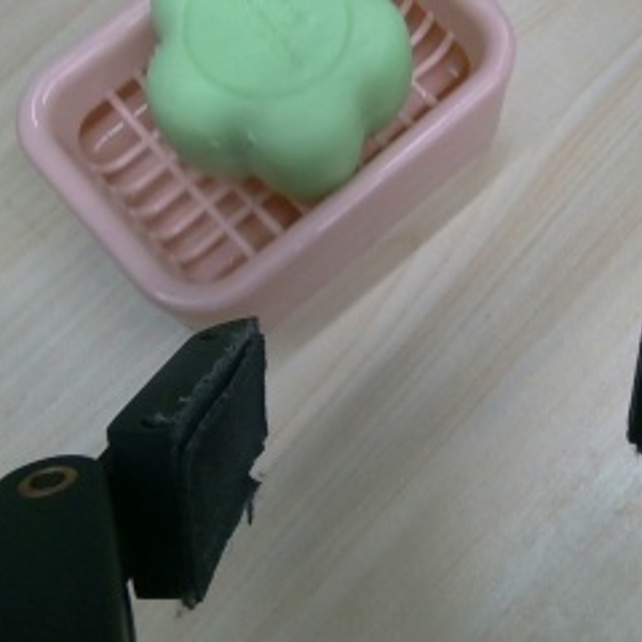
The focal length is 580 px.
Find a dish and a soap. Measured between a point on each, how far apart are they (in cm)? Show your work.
Dish: pixel (234, 284), depth ≈ 14.1 cm
Soap: pixel (279, 84), depth ≈ 13.0 cm
Offset across the image ≈ 4.6 cm
Depth offset = 14.1 - 13.0 = 1.1 cm
Straight-line distance = √(offset across the image² + depth offset²) = √(4.6² + 1.1²) = 4.7 cm
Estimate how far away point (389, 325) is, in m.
0.17
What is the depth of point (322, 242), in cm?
14.7
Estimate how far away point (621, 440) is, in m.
0.17
